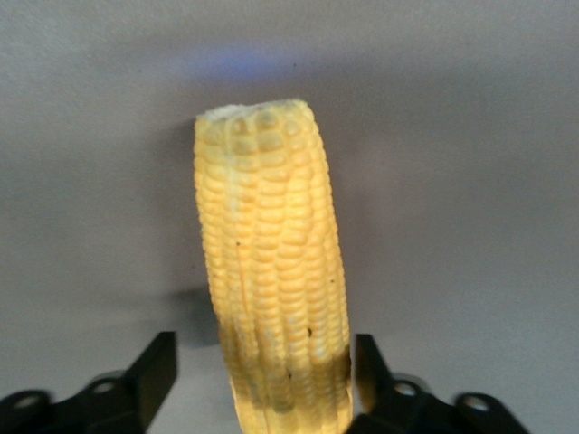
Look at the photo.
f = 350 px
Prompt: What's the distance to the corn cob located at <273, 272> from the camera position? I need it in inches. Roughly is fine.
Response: Roughly 4 inches.

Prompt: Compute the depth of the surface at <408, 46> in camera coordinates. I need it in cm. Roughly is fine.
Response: Roughly 12 centimetres.

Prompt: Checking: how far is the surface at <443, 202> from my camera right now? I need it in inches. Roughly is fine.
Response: Roughly 6 inches.

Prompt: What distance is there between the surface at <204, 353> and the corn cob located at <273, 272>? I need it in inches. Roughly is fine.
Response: Roughly 3 inches.

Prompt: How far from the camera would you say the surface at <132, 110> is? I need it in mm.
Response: Roughly 121 millimetres.

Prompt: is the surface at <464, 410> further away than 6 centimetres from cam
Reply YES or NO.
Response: YES.

